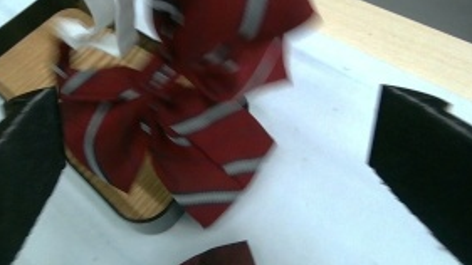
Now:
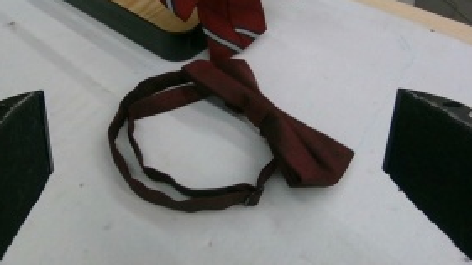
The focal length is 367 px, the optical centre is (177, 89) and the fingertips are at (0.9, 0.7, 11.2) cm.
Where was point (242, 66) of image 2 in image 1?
[238, 261]
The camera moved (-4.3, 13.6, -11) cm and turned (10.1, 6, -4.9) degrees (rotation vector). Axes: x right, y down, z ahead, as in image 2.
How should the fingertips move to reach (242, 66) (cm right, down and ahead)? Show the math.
In image 1: (238, 261)
Lens distortion: small
Corrected for the turn = (238, 261) rotated by (-10.1, -6, 4.9) degrees = (184, 349)
Disparity in y = 349 − 66 = 283 px
Pixels from centre = 349 − 89 = 260 px
Depth = (focal length × move down − pixels from centre × move ahead) ÷ disparity = (367 × 13.6 − 260 × (-11)) ÷ 283 = (4991.2 − (-2860)) ÷ 283 = 7851.2 ÷ 283 = 27.7 cm
Right of the camera = (x − centre x) × depth ÷ focal length = (242 − 177) × 27.7 ÷ 367 = 4.9 cm
Down from the camera = (y − centre y) × depth ÷ focal length = (66 − 89) × 27.7 ÷ 367 = -1.7 cm
Offset = (right, down, depth) − fingertips = (4.9, -1.7, 27.7) − (0.9, 0.7, 11.2) = (4.0, -2.4, 16.5) cm
Between the fingers? no
